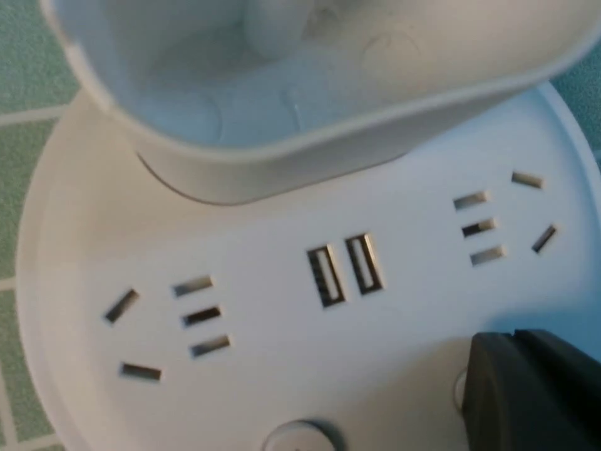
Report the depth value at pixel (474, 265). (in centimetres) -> About 12.2 centimetres.
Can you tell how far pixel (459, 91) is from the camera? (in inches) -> About 2.6 inches.
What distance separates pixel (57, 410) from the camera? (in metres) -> About 0.111 metres.
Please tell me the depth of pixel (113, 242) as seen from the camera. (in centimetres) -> About 11.0 centimetres.
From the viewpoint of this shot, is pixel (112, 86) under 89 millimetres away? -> Yes.
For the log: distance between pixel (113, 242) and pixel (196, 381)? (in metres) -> About 0.032 metres.
